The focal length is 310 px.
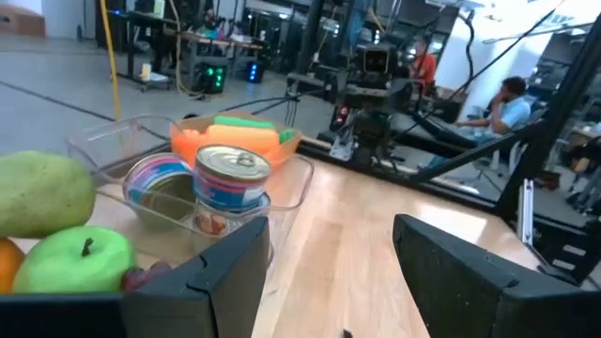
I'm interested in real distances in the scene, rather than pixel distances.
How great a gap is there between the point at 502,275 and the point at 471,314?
0.44 inches

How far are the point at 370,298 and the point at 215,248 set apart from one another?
327mm

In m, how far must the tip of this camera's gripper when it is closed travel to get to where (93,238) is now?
0.22

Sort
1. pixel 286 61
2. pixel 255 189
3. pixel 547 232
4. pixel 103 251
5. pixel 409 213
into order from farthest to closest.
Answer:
pixel 286 61, pixel 547 232, pixel 409 213, pixel 255 189, pixel 103 251

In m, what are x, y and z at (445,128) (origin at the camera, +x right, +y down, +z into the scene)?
(0.534, -0.165, 1.134)

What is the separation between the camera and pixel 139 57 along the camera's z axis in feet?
13.84

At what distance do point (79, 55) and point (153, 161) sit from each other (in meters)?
5.86

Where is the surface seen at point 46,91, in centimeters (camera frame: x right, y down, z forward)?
(-262.5, -82.6, 307.8)

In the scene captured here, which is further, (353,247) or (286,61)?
(286,61)

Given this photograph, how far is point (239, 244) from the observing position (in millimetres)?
80

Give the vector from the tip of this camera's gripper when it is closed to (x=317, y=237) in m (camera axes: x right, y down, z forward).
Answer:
(0.012, 0.077, 0.342)

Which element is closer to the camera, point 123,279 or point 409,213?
point 123,279

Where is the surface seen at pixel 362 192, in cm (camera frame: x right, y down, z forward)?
(12.8, 4.4, 65.1)

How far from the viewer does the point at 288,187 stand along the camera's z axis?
1.917 ft

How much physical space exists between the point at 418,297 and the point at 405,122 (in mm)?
1237

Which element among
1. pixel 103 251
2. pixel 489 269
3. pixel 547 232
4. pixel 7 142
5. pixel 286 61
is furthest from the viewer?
pixel 286 61

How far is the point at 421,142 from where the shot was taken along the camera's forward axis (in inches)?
44.26

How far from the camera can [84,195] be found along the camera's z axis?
0.25m

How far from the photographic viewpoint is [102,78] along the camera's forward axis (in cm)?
402.2

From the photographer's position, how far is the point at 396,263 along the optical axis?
0.44 m

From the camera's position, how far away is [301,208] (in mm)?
518

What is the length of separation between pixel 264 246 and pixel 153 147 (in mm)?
521

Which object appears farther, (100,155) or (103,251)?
(100,155)

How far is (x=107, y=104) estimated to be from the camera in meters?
3.20

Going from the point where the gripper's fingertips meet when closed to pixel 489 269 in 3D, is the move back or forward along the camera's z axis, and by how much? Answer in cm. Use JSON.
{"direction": "back", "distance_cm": 4.6}

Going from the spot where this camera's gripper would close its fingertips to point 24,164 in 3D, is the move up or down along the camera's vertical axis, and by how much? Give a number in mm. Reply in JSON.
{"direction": "up", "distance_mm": 25}

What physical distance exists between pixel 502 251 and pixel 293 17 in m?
5.43
